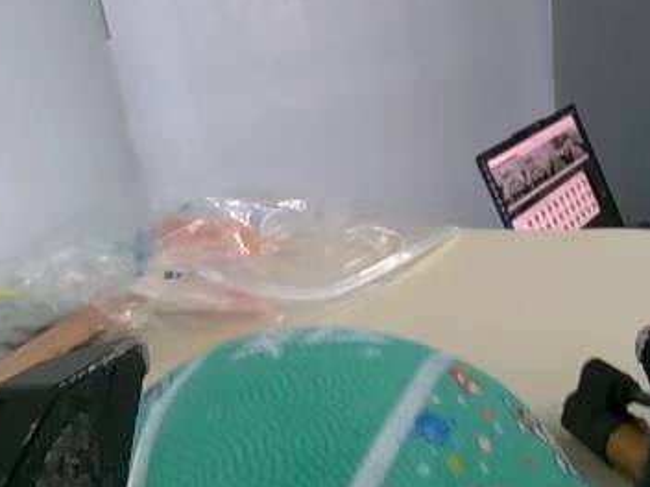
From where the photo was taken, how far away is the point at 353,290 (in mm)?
619

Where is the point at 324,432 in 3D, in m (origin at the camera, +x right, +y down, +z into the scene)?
(0.000, 0.045, 0.171)

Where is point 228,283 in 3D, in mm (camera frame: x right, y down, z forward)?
(-85, 35, 633)

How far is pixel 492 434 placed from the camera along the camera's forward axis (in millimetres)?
179

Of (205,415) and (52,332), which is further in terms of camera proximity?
(52,332)

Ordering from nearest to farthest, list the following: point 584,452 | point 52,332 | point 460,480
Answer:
point 460,480 → point 584,452 → point 52,332

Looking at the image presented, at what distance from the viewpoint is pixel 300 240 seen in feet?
2.391

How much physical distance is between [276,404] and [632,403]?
0.266 metres

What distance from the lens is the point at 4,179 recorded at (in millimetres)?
912

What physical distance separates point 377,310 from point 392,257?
0.088 m

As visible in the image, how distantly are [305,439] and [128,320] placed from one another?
0.444 metres

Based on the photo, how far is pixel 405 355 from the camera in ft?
0.664

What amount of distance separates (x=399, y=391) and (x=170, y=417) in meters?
0.059

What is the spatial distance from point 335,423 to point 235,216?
0.599m

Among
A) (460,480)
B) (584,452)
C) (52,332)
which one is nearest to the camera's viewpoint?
(460,480)

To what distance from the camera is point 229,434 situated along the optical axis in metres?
0.174

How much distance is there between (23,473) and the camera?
6.4cm

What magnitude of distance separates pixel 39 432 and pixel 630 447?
35.1cm

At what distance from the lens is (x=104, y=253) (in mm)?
711

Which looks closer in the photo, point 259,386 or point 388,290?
point 259,386

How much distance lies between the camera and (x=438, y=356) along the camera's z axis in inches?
8.08

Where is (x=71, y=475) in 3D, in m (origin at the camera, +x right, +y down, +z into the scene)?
(-0.026, 0.024, 0.073)
